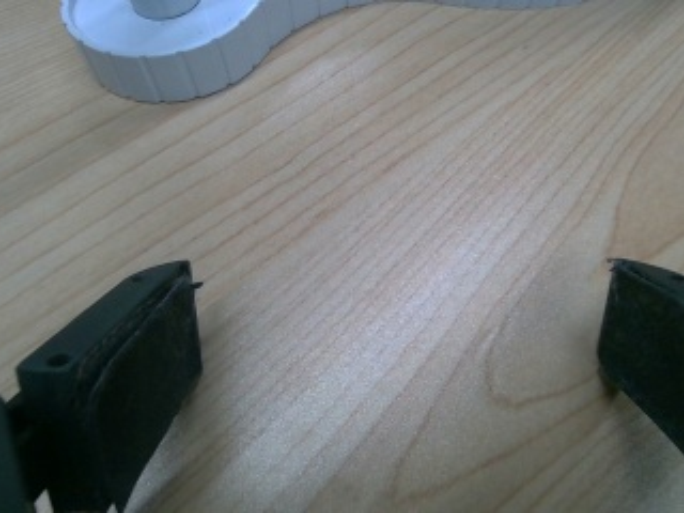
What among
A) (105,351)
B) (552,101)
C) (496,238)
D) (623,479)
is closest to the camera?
(105,351)

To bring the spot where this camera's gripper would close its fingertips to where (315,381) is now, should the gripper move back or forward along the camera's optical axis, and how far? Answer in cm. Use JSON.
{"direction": "back", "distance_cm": 1.8}

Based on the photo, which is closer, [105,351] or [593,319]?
[105,351]

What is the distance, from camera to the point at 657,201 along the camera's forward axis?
114 millimetres

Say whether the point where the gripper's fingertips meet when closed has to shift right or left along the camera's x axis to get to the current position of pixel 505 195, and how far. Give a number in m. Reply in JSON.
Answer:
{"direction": "right", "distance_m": 0.029}

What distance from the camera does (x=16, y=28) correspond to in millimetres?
150

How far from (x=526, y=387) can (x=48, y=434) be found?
0.082 meters

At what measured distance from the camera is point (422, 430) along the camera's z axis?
0.090 meters

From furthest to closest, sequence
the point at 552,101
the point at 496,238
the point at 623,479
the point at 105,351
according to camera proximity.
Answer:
the point at 552,101 > the point at 496,238 > the point at 623,479 > the point at 105,351

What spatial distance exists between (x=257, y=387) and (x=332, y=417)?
16 millimetres

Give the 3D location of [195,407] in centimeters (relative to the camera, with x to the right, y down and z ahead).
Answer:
(-2.9, 3.0, 9.3)

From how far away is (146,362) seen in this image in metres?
0.069

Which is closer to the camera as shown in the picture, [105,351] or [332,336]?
[105,351]

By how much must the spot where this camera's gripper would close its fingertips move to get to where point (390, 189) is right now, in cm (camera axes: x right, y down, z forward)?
(0.0, -2.3, 0.5)

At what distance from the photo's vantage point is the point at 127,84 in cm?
12.9

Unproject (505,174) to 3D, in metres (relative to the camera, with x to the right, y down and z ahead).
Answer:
(0.042, -0.021, 0.118)

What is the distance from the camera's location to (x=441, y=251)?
108 millimetres

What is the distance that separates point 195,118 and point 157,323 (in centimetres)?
7.7

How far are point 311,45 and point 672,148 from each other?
10.7 cm

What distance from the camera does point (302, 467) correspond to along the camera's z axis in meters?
0.087

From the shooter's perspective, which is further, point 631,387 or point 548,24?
point 548,24

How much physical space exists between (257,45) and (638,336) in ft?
0.397

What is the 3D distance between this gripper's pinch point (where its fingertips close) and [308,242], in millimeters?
22

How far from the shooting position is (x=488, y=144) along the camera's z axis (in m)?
0.123

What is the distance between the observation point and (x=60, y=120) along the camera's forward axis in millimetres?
131

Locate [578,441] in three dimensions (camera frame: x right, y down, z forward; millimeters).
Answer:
(46, 36, 88)

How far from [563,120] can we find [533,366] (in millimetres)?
72
